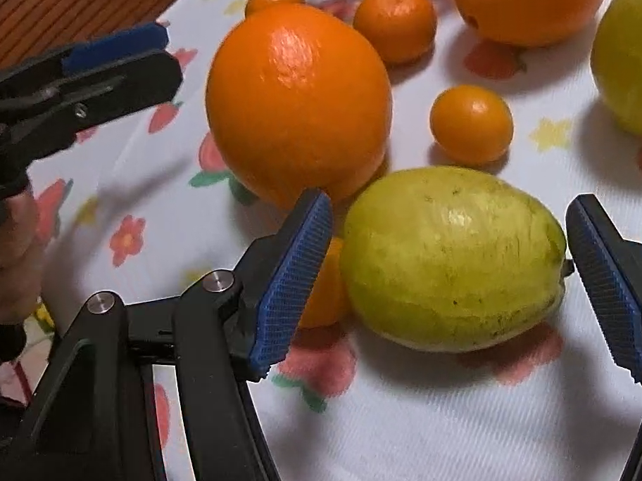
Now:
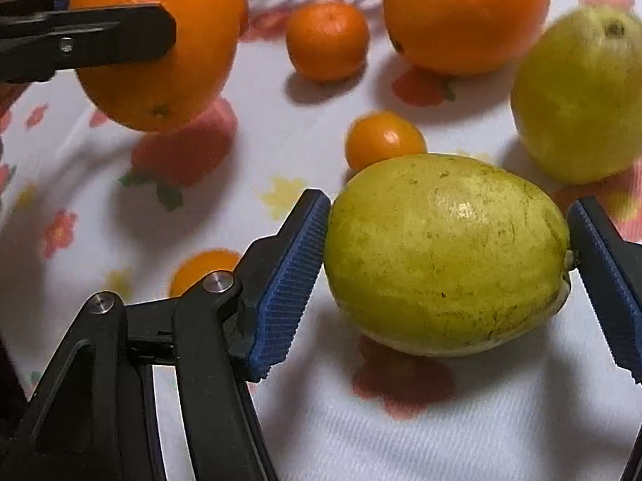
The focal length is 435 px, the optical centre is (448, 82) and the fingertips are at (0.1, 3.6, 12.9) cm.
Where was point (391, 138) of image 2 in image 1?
[479, 109]
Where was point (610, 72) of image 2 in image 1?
out of view
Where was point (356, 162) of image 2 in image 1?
[444, 135]
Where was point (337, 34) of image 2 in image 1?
[407, 16]
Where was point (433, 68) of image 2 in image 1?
[507, 41]
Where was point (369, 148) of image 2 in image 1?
[457, 121]
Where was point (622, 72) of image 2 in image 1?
out of view
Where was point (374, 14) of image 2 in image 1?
out of view
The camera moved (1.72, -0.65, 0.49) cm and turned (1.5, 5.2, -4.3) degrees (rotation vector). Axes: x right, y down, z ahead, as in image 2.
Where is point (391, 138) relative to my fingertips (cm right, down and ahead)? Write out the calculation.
Same point in image 1: (479, 109)
Lens distortion: small
Without the rotation = (479, 109) rotated by (-1.5, -5.2, 4.3) degrees = (437, 121)
Parallax in x = 437 - 391 = 46 px
Pixels from centre = 437 - 448 = -11 px
Depth = (focal length * move right - pixels from centre * move ahead) / parallax = (435 * 1.72 - (-11) * 0.49) / 46 = (748.2 - (-5.39)) / 46 = 753.59 / 46 = 16.4 cm
Right of the camera = (x - centre x) * depth / focal length = (391 - 448) * 16.4 / 435 = -2.1 cm
Down from the camera = (y - centre y) * depth / focal length = (138 - 82) * 16.4 / 435 = 2.1 cm
Offset = (right, down, depth) - fingertips = (-2.1, 2.1, 16.4) - (0.1, 3.6, 12.9) = (-2.2, -1.5, 3.5) cm
Would closing now pinch that exact spot? no
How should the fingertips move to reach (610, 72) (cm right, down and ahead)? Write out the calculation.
Same point in image 1: out of view, so can't triangulate
Estimated depth ≈ 12.4 cm
Right of the camera ≈ 4.9 cm
Down from the camera ≈ -0.3 cm
Offset = (right, down, depth) - fingertips = (4.9, -0.3, 12.4) - (0.1, 3.6, 12.9) = (4.8, -3.9, -0.5) cm
Would closing now pinch that exact spot? no
